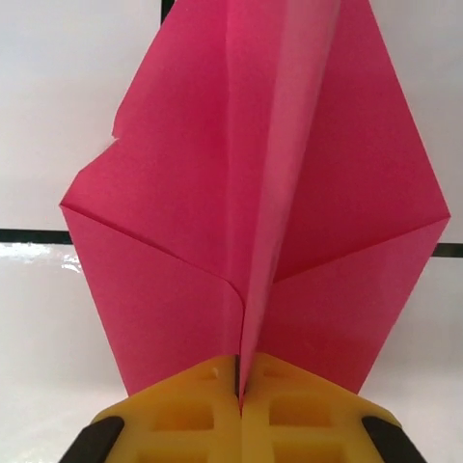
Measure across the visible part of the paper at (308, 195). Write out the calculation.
Actual size: about 10.4 cm
Endpoints: (65, 197), (441, 194)
Size in pixels = sqrt((441 - 65)^2 + (197 - 194)^2) = 376 px
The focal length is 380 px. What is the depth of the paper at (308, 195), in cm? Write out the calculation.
Depth = focal length * actual size / size in pixels = 380 * 10.4 / 376 = 10.5 cm
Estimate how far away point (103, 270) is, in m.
0.105
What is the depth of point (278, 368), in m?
0.080
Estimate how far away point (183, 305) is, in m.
0.104
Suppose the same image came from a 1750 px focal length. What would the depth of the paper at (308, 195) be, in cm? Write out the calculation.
Depth = focal length * actual size / size in pixels = 1750 * 10.4 / 376 = 48.4 cm
